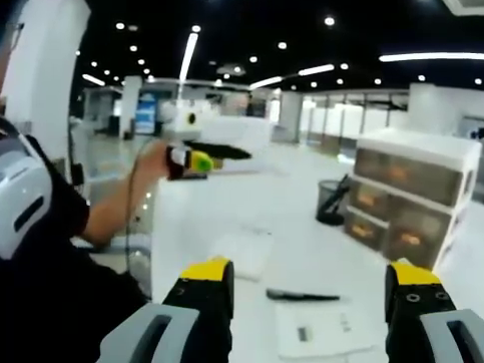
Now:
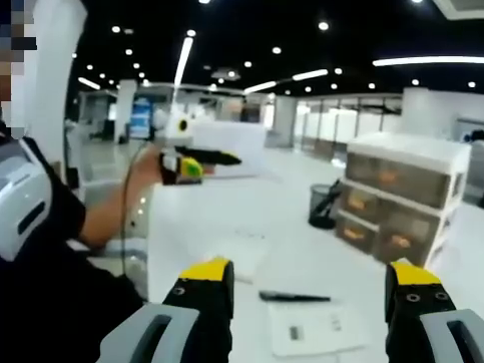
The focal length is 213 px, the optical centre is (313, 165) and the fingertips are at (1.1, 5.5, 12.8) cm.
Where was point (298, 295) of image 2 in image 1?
[306, 294]
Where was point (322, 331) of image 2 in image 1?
[331, 332]
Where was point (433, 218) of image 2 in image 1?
[444, 215]
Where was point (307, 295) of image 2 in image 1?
[315, 294]
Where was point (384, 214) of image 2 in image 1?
[394, 210]
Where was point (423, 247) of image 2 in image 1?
[433, 245]
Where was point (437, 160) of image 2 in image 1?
[448, 157]
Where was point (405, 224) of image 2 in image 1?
[415, 221]
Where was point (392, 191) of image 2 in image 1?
[402, 187]
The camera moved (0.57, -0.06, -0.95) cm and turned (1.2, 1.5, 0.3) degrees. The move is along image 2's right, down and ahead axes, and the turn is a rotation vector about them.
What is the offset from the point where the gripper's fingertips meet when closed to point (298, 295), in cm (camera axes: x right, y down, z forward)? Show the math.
Match in image 1: (306, 294)
Lens distortion: too large to triangulate
Depth: about 26.8 cm
Right of the camera: about -2.2 cm
Down from the camera: about 18.8 cm
From the fingertips = (right, down, depth) - fingertips = (-2.2, 18.8, 26.8) - (1.1, 5.5, 12.8) = (-3.3, 13.3, 14.0) cm
Would the fingertips close on that exact spot? no
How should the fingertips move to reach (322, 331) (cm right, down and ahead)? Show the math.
Match in image 1: (331, 332)
Lens distortion: too large to triangulate
Depth: about 19.9 cm
Right of the camera: about 1.1 cm
Down from the camera: about 20.0 cm
From the fingertips = (right, down, depth) - fingertips = (1.1, 20.0, 19.9) - (1.1, 5.5, 12.8) = (0.0, 14.5, 7.1) cm
Would the fingertips close on that exact spot? no
